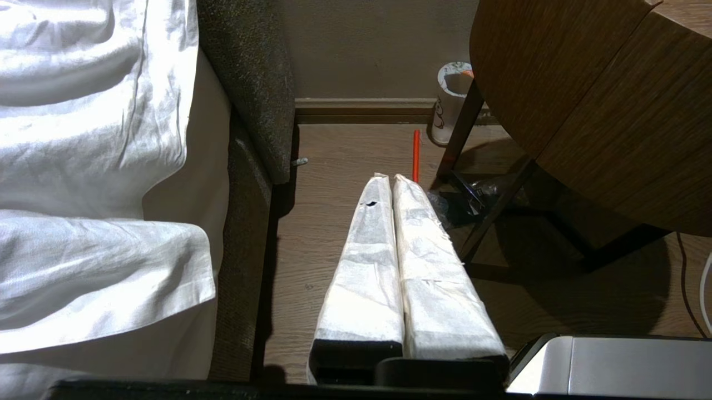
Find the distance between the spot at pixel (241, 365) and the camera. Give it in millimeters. about 517 mm
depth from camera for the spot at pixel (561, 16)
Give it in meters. about 0.248 m
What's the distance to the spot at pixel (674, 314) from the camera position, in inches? about 27.8 in
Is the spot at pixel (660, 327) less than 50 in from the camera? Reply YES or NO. YES
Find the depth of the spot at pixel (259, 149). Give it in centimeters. about 58.8 cm
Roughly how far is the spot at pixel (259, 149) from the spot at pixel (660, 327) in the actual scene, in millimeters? about 831 mm
